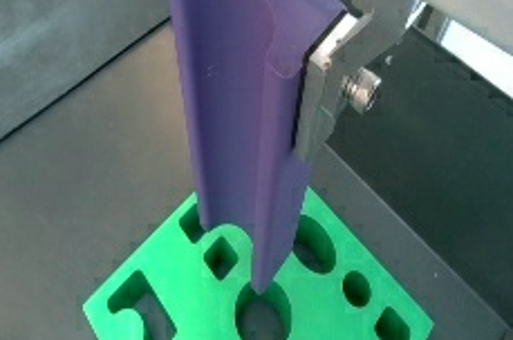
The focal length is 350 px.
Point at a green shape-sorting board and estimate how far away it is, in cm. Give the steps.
Pixel: (175, 325)
Opposite edges: (86, 314), (424, 314)
Span in the image = 424 − 86 = 338 px
Physical span ≈ 31.0 cm
Depth = focal length × physical span ÷ span in the image = 350 × 31.0 ÷ 338 = 32.1 cm
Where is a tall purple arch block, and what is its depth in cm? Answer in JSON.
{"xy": [245, 21], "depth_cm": 13.2}
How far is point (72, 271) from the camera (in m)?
0.386
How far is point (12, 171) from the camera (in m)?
0.443
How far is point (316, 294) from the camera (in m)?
0.327
